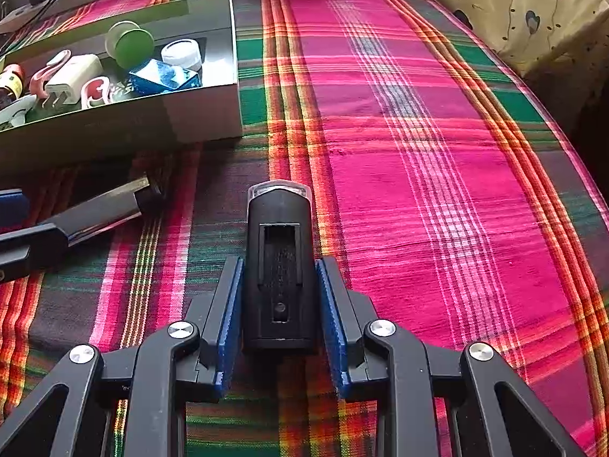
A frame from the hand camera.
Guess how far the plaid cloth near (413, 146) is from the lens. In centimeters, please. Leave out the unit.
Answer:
17.1
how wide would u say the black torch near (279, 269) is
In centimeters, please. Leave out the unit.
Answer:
2.4
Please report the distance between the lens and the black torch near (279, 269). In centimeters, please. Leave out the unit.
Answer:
10.9
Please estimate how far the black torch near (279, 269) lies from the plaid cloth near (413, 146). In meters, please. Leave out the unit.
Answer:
0.109
